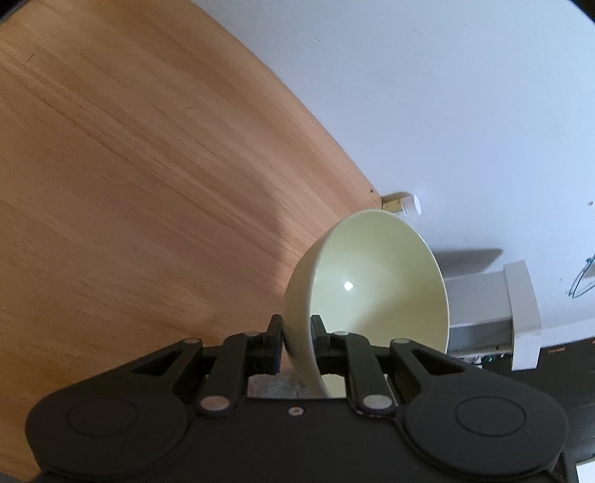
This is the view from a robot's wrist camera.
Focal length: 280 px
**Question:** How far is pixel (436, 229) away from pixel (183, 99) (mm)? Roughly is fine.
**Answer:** 562 mm

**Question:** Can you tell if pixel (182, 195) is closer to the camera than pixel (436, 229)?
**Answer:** yes

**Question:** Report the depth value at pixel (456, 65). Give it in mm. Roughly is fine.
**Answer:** 251 mm

